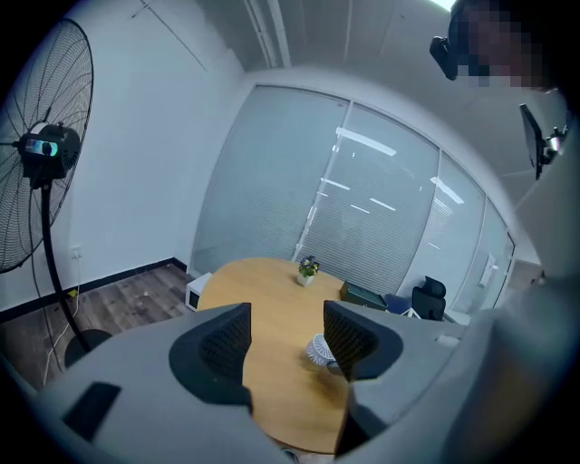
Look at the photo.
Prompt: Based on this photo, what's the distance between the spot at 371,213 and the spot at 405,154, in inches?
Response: Somewhere around 28.6 inches.

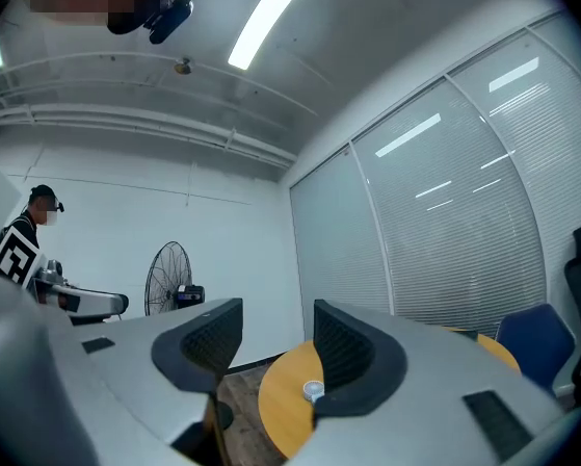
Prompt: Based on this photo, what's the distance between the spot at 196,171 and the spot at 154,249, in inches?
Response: Somewhere around 45.1 inches.

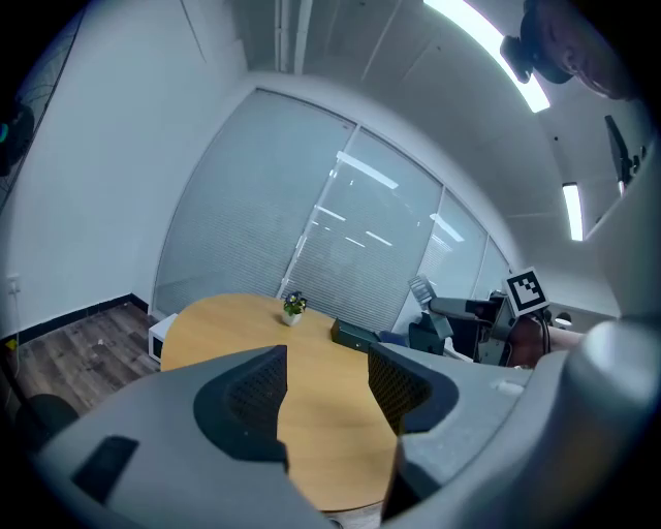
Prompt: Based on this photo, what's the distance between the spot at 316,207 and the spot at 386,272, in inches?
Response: Somewhere around 32.2 inches.

